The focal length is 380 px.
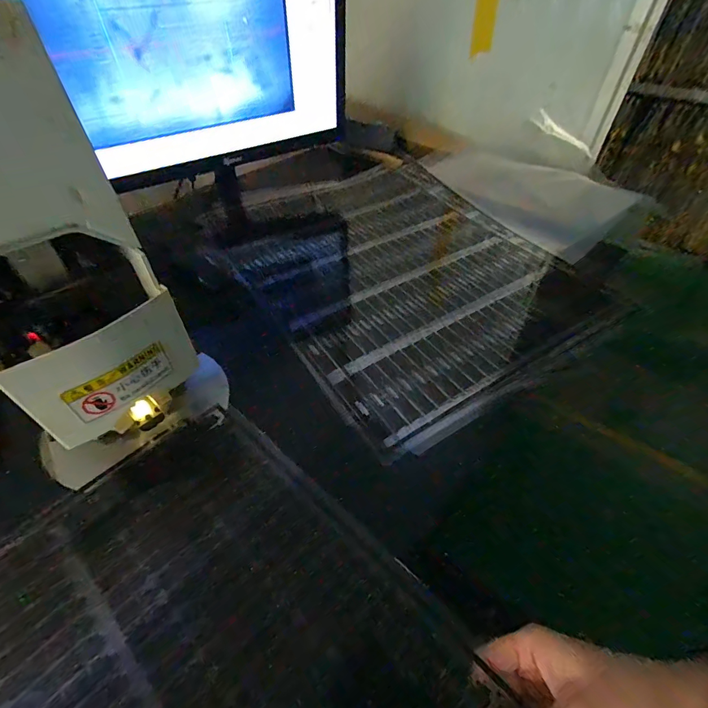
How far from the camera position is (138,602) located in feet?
0.896

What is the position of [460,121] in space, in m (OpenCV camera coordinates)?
(0.279, -0.610, 0.987)

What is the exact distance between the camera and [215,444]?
36.2 cm

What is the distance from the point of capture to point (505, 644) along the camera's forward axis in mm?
266

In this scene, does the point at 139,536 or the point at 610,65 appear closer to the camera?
the point at 139,536

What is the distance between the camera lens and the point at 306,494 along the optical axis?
32.7cm

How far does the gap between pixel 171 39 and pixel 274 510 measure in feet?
1.990

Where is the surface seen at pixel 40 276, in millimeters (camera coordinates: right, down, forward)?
(-228, -56, 274)

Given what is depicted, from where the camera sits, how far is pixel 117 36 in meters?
0.467

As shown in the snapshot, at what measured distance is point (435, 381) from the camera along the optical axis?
16.37 inches

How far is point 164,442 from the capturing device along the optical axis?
0.366 m

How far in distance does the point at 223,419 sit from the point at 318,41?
61.1cm

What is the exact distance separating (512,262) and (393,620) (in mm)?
499

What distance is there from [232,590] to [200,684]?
0.053 metres

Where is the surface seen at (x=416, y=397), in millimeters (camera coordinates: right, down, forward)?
(66, 46, 401)

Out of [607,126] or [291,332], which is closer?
[291,332]

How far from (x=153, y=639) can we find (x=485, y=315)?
461 millimetres

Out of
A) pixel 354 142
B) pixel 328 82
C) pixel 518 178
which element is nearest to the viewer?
pixel 328 82

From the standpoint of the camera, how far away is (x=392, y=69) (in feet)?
3.353

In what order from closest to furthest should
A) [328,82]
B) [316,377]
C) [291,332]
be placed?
1. [316,377]
2. [291,332]
3. [328,82]

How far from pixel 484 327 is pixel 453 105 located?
2.597ft

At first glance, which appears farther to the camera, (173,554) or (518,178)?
(518,178)

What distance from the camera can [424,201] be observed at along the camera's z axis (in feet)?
2.405
